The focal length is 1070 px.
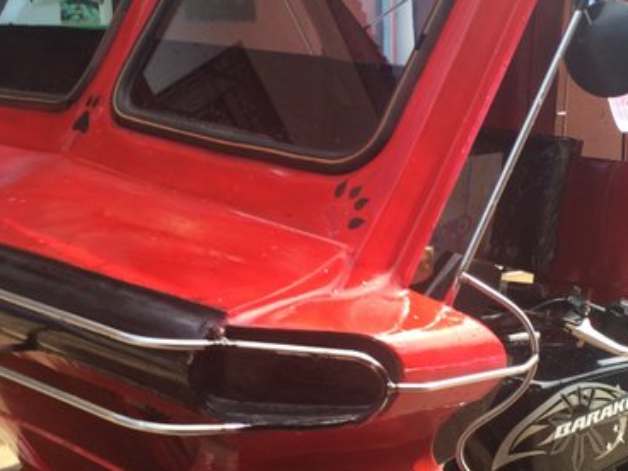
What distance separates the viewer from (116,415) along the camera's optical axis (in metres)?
1.64

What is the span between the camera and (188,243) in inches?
77.3

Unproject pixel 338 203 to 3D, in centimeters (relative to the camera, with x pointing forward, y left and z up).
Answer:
(201, -5, 6)

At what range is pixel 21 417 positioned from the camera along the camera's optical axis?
87.3 inches

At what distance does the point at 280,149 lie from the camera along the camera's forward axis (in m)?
2.21

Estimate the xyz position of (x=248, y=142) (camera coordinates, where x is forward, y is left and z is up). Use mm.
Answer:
(2279, 136, 195)

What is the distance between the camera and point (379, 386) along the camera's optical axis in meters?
1.62

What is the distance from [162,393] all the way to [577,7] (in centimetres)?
109

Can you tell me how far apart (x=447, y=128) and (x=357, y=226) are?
0.25 metres

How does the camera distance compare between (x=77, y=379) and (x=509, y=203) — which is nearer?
(x=77, y=379)

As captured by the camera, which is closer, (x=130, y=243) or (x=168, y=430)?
(x=168, y=430)

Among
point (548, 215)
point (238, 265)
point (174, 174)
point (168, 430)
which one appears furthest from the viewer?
point (548, 215)

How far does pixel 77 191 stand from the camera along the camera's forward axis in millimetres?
2274

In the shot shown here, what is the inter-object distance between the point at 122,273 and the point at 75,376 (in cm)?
24

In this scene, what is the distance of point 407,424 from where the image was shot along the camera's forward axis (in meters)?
1.73

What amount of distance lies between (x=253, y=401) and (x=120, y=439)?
18.6 inches

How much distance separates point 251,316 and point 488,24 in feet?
2.48

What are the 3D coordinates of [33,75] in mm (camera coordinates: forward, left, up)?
(2854, 721, 411)

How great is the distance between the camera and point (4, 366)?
2.05 meters

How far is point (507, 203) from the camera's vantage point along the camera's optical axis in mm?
3528

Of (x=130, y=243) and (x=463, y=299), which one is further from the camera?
(x=463, y=299)

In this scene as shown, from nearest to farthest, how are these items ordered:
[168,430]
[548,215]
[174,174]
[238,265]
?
[168,430] < [238,265] < [174,174] < [548,215]

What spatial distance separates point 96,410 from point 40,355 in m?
0.24
